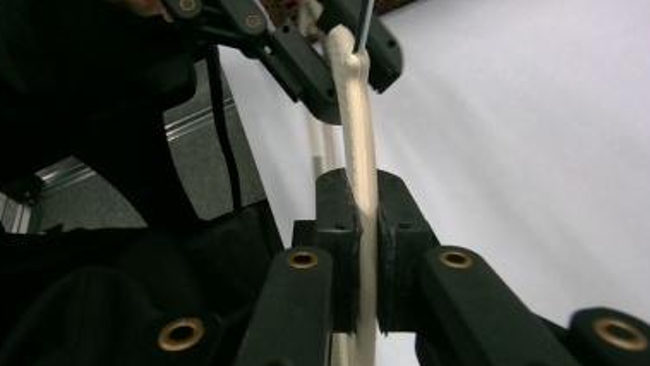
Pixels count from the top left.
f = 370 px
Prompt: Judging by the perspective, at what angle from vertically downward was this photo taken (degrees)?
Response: 39

